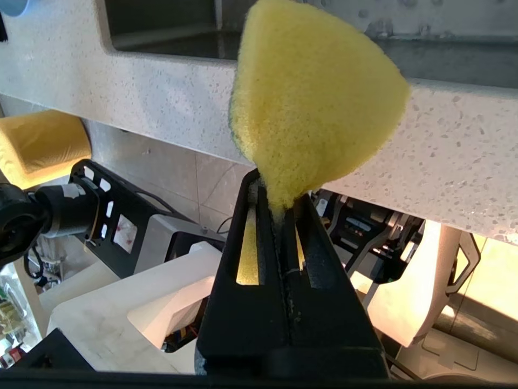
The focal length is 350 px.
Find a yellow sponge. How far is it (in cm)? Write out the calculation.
Position in the image: (39, 141)
Endpoints: (30, 114), (51, 179)
Size in pixels = √((51 - 30)² + (179 - 114)²) = 68 px
Actual size ≈ 38.6 cm
Distance from the camera = focal length · actual size / size in pixels = 350 · 38.6 / 68 = 198.7 cm
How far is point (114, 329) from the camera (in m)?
0.297
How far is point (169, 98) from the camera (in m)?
0.399
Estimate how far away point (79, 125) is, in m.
2.126
